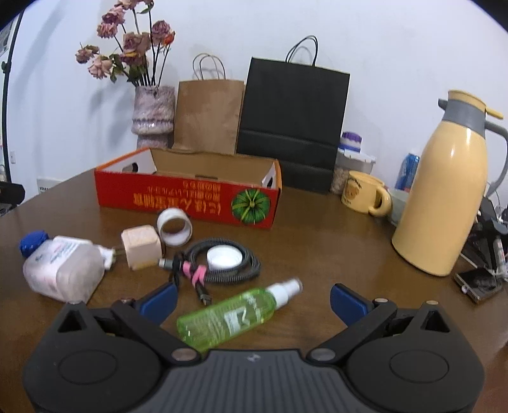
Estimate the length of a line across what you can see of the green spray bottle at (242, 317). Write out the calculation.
True span: about 3.1 cm
Endpoints: (234, 295), (248, 330)
Apparent span = sqrt((248 - 234)^2 + (330 - 295)^2) = 38 px
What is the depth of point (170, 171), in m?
0.552
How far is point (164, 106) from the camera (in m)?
0.564
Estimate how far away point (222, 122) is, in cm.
58.7
